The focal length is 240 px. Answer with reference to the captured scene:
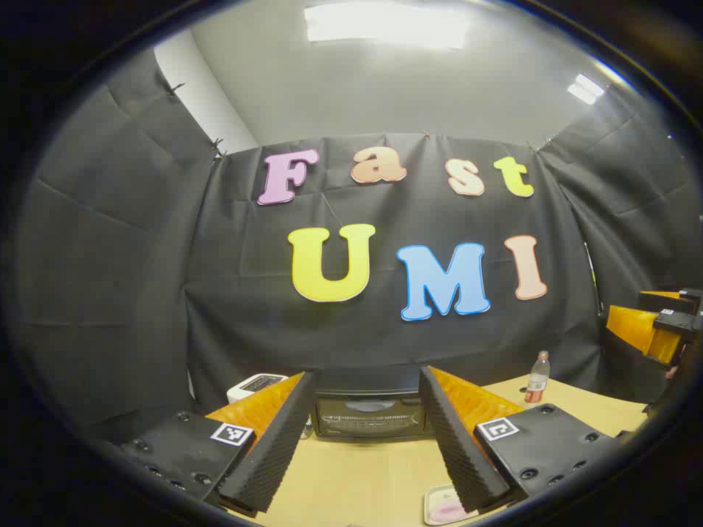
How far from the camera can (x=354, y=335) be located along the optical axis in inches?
32.44

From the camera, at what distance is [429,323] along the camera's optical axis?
0.815 meters

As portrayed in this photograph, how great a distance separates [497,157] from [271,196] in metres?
1.278

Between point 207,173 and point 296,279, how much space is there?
93.6cm

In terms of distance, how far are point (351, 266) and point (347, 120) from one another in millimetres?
2029

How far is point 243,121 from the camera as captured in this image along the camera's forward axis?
6.460 feet

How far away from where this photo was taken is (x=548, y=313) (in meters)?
0.760

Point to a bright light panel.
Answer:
(385, 23)

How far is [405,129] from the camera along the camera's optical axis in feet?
6.642

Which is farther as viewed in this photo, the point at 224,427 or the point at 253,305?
the point at 253,305

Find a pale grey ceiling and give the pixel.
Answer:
(403, 88)

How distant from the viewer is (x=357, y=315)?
842 millimetres

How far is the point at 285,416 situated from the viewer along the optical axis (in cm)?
8.8

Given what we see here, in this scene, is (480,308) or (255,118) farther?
(255,118)

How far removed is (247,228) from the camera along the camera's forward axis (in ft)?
3.253

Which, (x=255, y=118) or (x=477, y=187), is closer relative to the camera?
(x=477, y=187)

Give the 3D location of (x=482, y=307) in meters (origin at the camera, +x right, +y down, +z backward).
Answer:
(0.517, 0.194, -0.811)

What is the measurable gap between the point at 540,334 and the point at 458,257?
573 millimetres

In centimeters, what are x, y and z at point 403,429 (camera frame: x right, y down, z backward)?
(12.6, 47.6, -44.1)
